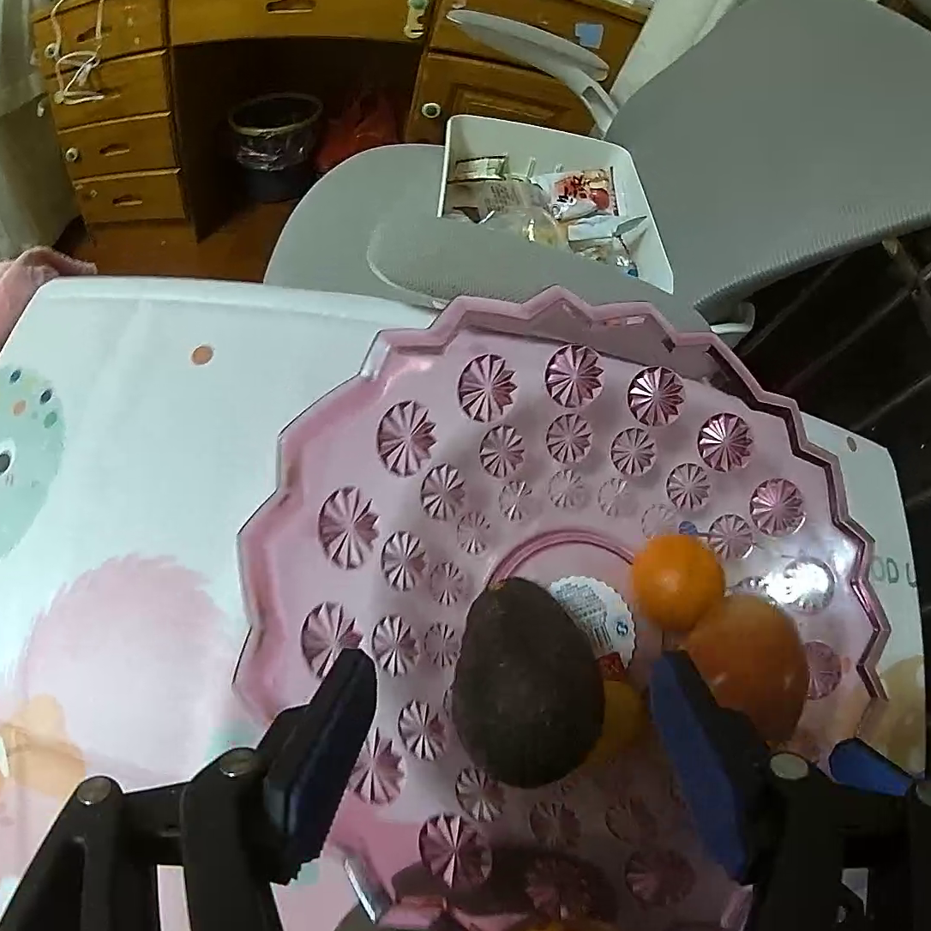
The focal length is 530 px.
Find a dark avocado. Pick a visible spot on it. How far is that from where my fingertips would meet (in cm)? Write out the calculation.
Where the fingertips would meet: at (506, 665), depth: about 13.1 cm
Dark avocado: at (527, 682), depth: about 17.1 cm
Forward = object depth - fingertip depth = 17.1 - 13.1 = 4.0 cm
Right of the fingertips: about 0.7 cm
Down from the fingertips: about 1.7 cm
Total distance = sqrt(forward^2 + right^2 + down^2) = sqrt(4.0^2 + 0.7^2 + 1.7^2) = 4.4 cm
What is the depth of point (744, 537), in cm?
25.1
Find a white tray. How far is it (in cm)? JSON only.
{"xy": [544, 183], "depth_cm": 59.3}
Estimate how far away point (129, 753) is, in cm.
16.9
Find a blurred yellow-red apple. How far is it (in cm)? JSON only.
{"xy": [750, 665], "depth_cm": 17.8}
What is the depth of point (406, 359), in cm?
19.1
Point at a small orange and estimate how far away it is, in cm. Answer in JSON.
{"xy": [677, 579], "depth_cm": 21.8}
